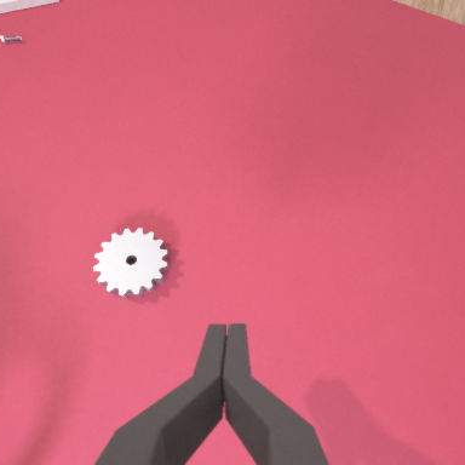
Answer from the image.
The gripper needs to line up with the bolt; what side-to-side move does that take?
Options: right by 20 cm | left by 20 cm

left by 20 cm

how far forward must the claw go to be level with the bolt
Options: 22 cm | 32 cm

22 cm

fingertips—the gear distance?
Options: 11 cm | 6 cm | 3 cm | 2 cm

11 cm

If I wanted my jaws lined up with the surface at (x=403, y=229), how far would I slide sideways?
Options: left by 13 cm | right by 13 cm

right by 13 cm

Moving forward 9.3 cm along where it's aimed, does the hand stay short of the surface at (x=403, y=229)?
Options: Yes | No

Yes

